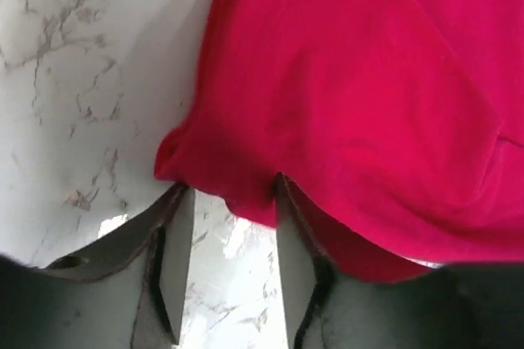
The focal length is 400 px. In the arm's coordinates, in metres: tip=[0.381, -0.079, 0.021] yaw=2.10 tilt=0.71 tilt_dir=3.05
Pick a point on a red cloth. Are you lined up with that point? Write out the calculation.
Red cloth: at (380, 58)
Where the gripper would land, going straight down: (229, 183)
Offset right in the picture ~ 0.070 m
Offset up in the picture ~ 0.042 m
Picture right, in the arm's axes = (cos(yaw), sin(yaw)) = (cos(2.10), sin(2.10)) = (-0.505, 0.863)
Picture up, in the arm's axes = (-sin(yaw), cos(yaw)) = (-0.863, -0.505)
Move = offset right * picture right + offset up * picture up = 0.070 * (-0.505, 0.863) + 0.042 * (-0.863, -0.505) = (-0.072, 0.039) m
New position = tip + move = (0.381, -0.079) + (-0.072, 0.039) = (0.309, -0.040) m
Length of the move = sqrt((-0.072)**2 + 0.039**2) = 0.082 m
Lined up (within 0.02 m)? 0.082 >= 0.02, so no
